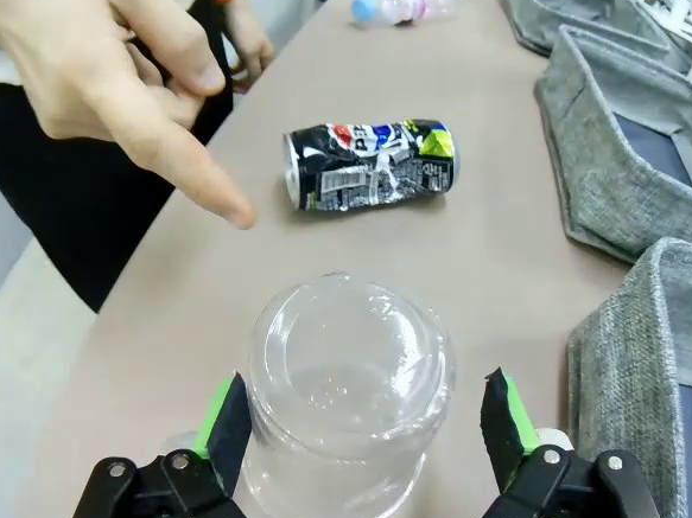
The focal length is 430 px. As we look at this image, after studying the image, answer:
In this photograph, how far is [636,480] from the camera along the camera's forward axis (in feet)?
0.247

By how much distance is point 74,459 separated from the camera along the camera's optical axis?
17.6cm

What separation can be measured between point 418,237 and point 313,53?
26.9cm

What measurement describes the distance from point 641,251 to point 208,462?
1.007 ft

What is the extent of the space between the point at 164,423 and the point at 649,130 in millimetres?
556

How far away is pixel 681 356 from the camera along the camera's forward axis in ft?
0.733

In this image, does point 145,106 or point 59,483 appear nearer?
point 145,106

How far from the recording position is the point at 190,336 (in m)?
0.227

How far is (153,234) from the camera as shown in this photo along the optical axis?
0.268 metres

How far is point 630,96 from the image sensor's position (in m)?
0.417

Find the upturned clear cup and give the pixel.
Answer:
(346, 375)

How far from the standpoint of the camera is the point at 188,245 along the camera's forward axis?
0.867 feet

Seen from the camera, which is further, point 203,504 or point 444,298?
point 444,298

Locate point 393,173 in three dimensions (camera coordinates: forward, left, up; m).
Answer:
(0.281, -0.031, 0.057)

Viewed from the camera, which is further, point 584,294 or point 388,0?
point 388,0

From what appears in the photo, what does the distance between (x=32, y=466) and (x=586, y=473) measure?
0.825ft

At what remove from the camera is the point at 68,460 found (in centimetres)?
17.5

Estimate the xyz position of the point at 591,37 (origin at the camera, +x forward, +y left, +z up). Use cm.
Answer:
(38.7, -27.8, 25.4)
